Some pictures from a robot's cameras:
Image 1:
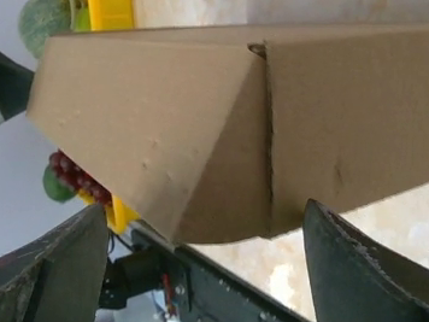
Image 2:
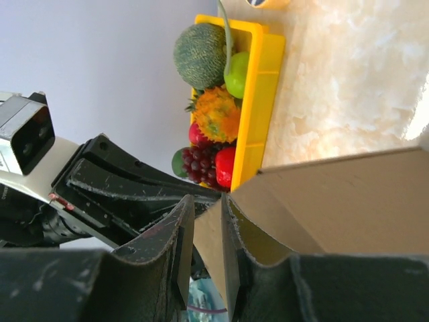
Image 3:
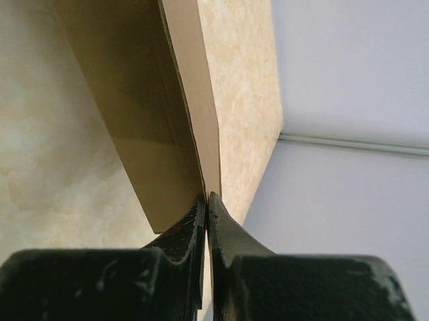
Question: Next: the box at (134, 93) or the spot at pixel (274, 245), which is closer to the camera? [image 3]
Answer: box at (134, 93)

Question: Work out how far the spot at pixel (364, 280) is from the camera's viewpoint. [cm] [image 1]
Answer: 9.1

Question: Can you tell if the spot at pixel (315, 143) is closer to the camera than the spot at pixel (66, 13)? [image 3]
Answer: no

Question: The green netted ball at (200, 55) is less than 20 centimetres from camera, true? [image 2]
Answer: no

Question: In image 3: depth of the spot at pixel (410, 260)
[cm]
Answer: 56.7

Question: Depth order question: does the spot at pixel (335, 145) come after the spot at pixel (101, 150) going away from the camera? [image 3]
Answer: yes

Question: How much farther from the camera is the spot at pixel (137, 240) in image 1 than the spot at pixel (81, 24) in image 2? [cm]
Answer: 26.3

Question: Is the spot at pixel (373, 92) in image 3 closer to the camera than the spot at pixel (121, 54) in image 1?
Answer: no

